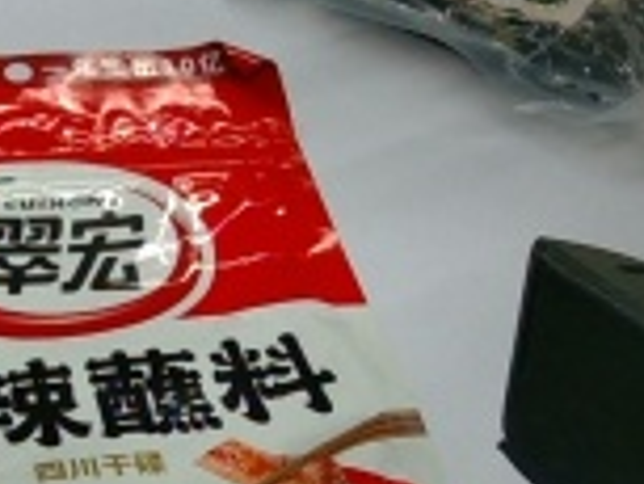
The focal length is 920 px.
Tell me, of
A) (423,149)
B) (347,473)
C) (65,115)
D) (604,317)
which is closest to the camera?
(604,317)

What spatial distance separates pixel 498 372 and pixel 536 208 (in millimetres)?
70

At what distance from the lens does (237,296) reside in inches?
8.99

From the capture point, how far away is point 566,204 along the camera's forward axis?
0.29m

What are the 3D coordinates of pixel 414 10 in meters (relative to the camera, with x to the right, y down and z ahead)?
(0.029, -0.078, 0.332)

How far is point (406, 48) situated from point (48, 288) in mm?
174

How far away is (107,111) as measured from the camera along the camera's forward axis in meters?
0.27

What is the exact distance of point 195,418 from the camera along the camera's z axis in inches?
7.52

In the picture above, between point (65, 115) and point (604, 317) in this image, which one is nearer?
point (604, 317)

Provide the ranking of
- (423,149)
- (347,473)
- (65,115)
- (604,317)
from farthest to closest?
(423,149)
(65,115)
(347,473)
(604,317)

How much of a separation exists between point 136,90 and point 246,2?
0.281 feet

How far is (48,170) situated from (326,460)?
116mm

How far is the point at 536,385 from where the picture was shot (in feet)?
0.35

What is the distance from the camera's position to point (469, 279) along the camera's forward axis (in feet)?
0.84

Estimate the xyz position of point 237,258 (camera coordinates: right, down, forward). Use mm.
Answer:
(-23, 5, 240)

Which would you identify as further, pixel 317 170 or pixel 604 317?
pixel 317 170

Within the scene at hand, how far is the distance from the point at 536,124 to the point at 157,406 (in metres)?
0.18

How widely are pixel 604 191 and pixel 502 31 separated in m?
0.07

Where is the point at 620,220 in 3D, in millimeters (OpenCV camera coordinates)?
(86, -5, 292)

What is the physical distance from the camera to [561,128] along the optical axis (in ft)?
1.06

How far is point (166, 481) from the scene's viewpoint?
173mm

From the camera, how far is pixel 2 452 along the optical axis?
170 mm
